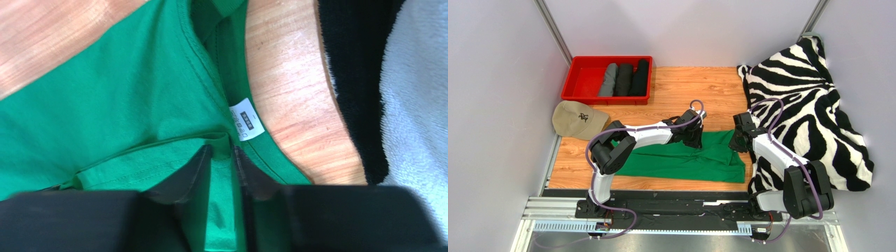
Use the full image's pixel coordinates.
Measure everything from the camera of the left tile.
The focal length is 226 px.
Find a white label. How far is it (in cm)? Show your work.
Position in the image: (247, 120)
Edges: (235, 125), (256, 114)
Apparent size = sqrt((256 - 235)**2 + (125 - 114)**2) = 24 px
Physical size ~ 1.7 cm
Depth = focal length * physical size / apparent size = 226 * 1.7 / 24 = 16.0 cm
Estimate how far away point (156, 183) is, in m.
0.184
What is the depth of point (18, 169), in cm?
21.2
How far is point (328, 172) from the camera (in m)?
0.176
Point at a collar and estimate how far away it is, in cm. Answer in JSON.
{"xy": [201, 60], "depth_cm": 13.4}
